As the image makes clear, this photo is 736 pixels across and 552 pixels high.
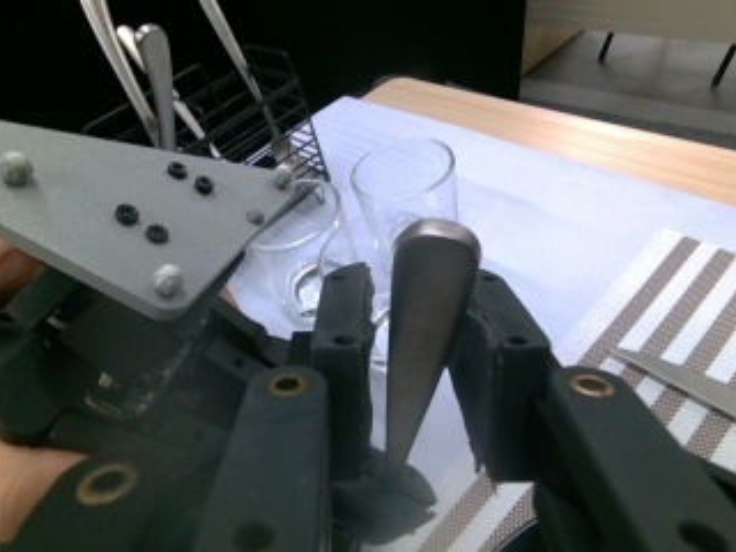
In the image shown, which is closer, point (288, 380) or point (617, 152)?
point (288, 380)

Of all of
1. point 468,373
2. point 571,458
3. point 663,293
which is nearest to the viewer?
point 571,458

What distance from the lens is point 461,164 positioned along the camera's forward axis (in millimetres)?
475

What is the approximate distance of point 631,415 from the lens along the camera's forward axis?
0.207 feet

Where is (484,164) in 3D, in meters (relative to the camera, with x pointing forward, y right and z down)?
(0.466, 0.108, -0.104)

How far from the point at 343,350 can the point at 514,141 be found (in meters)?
0.490

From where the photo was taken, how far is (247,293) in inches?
16.53

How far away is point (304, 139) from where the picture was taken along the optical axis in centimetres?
58.2

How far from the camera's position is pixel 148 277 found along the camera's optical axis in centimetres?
9.8

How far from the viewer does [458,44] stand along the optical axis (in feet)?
4.903

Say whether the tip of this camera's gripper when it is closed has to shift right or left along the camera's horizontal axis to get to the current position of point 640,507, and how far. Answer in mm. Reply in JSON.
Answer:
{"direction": "right", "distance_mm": 19}

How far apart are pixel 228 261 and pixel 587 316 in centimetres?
27.7

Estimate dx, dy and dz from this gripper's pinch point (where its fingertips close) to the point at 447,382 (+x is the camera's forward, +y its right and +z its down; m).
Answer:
(0.203, 0.042, 0.061)

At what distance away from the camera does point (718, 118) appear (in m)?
1.431

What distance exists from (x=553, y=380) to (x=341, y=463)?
3.6cm

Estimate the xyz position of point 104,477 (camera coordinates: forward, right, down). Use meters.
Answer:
(0.056, -0.030, 0.023)

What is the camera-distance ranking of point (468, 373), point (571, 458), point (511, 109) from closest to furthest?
point (571, 458)
point (468, 373)
point (511, 109)

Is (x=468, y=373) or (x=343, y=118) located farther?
(x=343, y=118)

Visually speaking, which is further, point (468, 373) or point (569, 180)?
point (569, 180)

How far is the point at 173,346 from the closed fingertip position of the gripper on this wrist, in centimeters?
5.4

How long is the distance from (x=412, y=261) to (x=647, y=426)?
1.64 inches

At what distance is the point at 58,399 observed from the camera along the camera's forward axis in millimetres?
124

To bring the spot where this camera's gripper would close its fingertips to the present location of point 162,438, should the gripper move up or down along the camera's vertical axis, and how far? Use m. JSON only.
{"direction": "down", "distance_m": 0.038}

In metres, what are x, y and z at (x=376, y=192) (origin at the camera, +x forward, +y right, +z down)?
(0.379, 0.006, -0.064)

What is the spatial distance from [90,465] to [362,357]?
3.8 cm

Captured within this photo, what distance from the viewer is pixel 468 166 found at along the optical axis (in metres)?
0.470

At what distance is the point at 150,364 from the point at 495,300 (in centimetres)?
8.1
